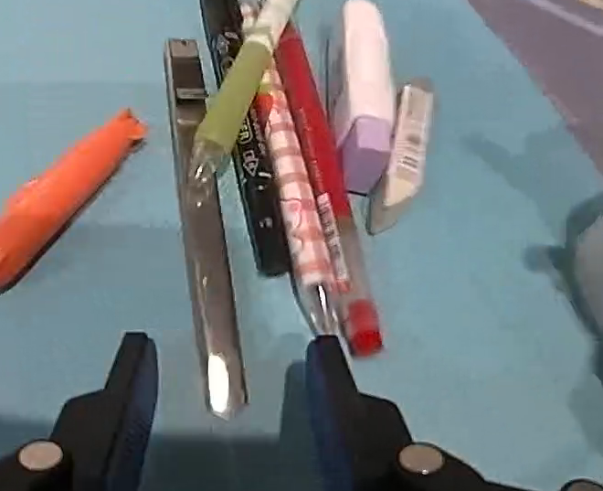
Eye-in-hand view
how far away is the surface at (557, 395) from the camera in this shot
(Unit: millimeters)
154 millimeters
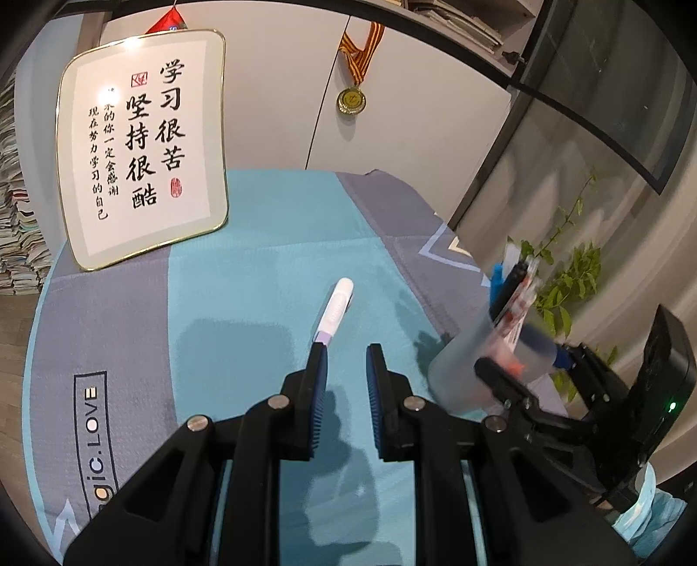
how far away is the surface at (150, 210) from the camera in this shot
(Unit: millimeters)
209 millimeters
